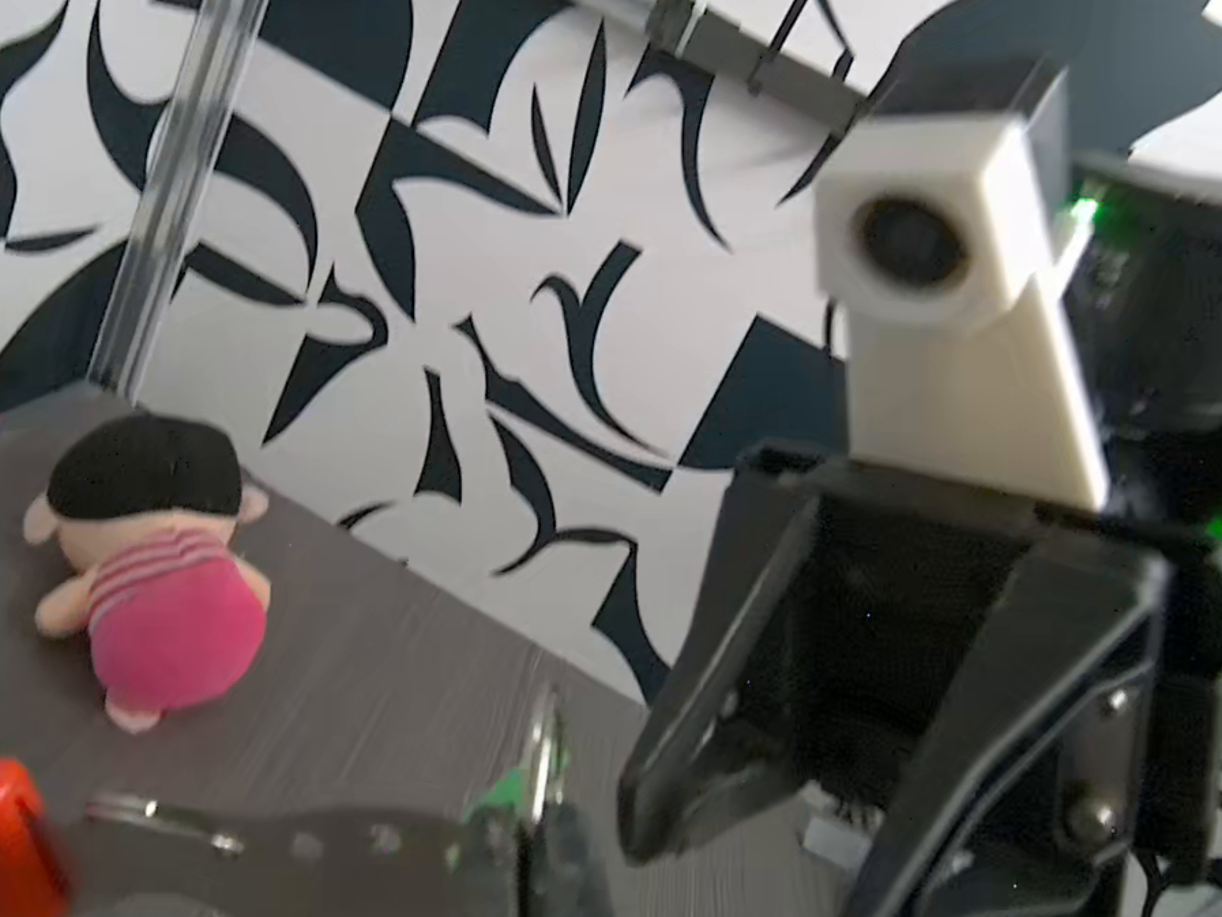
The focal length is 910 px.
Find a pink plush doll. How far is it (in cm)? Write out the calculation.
Location: (145, 503)
Endpoints: (74, 443), (233, 684)
Apparent size = √((233 − 74)² + (684 − 443)²) = 289 px
Physical size ≈ 17.3 cm
Depth = focal length × physical size ÷ apparent size = 910 × 17.3 ÷ 289 = 54.5 cm
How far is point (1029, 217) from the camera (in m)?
0.158
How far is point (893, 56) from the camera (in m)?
0.657
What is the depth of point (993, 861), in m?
0.164
